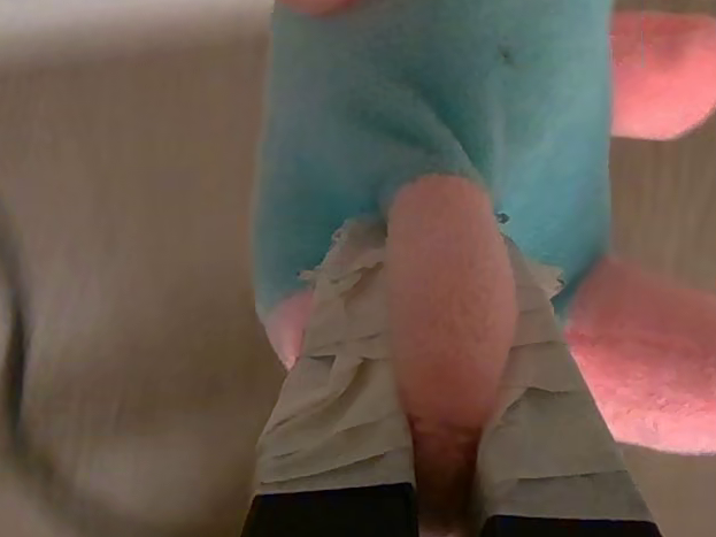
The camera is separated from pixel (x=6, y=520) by 504 mm.
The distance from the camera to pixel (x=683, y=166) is 748 mm.
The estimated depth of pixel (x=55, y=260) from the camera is 460 mm.
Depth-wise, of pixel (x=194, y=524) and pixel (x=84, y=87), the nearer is pixel (x=84, y=87).
